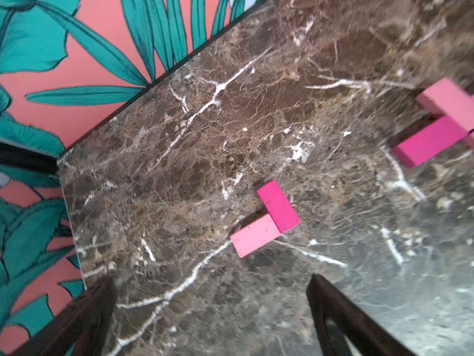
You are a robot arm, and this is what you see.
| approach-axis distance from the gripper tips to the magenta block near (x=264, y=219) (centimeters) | 14.5 |
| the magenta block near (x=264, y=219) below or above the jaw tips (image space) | above |
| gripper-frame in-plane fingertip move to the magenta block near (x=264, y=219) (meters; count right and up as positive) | [0.072, -0.081] |
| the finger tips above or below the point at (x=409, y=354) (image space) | above |
